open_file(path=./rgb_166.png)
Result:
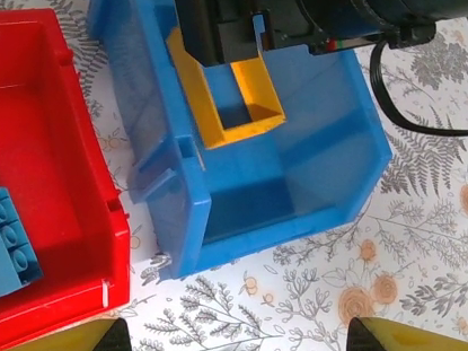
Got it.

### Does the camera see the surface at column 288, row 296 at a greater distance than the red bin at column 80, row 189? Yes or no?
yes

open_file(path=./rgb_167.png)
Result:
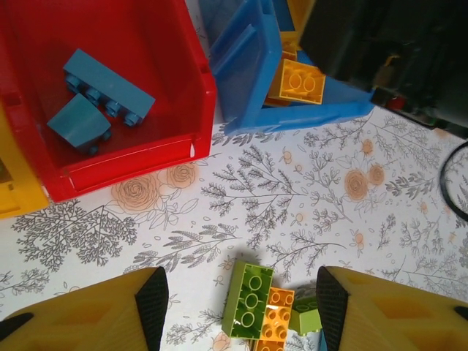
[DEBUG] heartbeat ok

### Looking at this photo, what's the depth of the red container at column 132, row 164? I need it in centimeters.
about 21 cm

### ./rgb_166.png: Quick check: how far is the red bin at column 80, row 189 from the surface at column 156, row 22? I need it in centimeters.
about 11 cm

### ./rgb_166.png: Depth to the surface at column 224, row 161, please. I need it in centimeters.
about 37 cm

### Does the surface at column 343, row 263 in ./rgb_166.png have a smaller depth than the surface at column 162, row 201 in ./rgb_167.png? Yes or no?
no

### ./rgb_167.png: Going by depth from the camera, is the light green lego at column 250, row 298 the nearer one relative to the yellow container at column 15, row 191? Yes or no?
no

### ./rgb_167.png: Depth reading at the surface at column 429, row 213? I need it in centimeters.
about 41 cm

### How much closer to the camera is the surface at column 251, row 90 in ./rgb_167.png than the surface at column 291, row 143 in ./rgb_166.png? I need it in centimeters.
17 cm

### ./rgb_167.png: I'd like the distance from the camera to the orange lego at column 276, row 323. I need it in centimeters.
about 26 cm

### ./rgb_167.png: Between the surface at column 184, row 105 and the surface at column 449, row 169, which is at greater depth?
the surface at column 449, row 169

